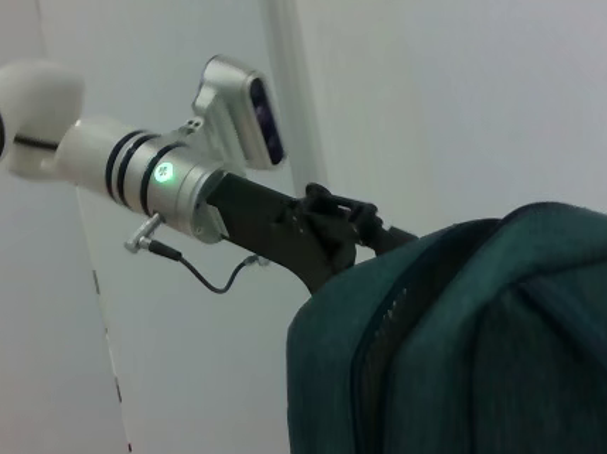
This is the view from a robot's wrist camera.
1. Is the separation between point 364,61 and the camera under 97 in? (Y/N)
Y
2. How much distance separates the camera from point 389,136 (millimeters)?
1090 mm.
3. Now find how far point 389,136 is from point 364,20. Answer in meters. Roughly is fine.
approx 0.15 m
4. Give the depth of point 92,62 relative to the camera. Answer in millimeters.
I'd say 1405 mm.
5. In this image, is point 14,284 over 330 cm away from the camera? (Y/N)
N
